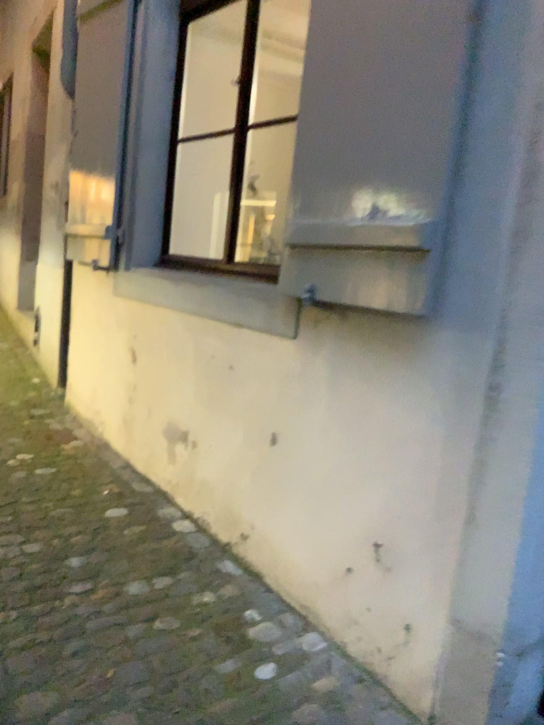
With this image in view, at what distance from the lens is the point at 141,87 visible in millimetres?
2988

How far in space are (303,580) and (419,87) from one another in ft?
5.08

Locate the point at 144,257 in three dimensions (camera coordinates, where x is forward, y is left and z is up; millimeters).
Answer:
(3107, 652, 500)

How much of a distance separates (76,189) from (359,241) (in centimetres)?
232

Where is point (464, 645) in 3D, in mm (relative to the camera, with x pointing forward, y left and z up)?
(1553, -499, -751)

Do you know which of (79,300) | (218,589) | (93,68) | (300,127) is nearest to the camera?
(300,127)

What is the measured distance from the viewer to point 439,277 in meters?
1.55

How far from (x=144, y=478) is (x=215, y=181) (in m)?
1.64

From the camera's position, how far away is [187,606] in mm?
2004

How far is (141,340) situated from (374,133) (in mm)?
1664

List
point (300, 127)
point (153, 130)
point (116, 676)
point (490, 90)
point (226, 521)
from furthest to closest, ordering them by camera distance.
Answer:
point (153, 130) → point (226, 521) → point (300, 127) → point (116, 676) → point (490, 90)

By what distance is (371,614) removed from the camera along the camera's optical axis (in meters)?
1.80

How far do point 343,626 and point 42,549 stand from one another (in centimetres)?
114

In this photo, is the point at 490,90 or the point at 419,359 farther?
the point at 419,359

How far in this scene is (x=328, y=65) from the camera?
1.81 metres

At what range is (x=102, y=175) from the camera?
3.20 m

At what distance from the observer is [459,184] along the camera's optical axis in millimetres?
1524

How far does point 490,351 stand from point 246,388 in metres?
1.02

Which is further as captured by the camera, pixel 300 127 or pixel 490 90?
pixel 300 127

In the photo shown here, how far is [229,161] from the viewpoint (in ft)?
9.47

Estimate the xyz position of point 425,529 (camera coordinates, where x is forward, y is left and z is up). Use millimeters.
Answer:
(1646, -421, -478)

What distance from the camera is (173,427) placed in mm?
2719

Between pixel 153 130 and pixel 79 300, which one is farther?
pixel 79 300
